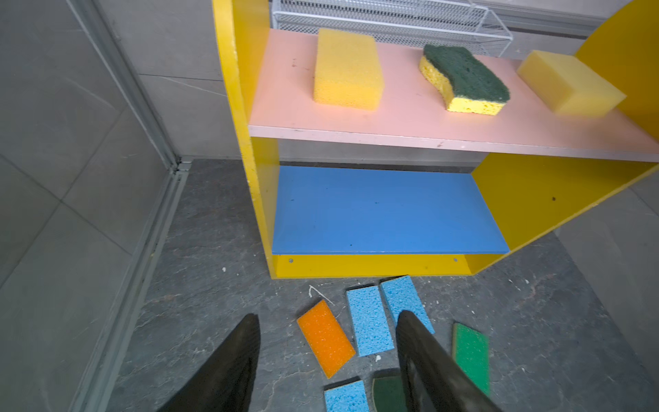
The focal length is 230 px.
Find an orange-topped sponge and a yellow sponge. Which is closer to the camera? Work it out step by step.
Orange-topped sponge: pixel (326, 336), depth ≈ 46.3 cm
Yellow sponge: pixel (348, 83), depth ≈ 22.5 cm
Depths: 22.5 < 46.3
Answer: yellow sponge
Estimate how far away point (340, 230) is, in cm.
46.1
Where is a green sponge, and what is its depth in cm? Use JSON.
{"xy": [470, 341], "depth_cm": 49.0}
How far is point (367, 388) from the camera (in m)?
0.441
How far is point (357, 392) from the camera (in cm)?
42.4
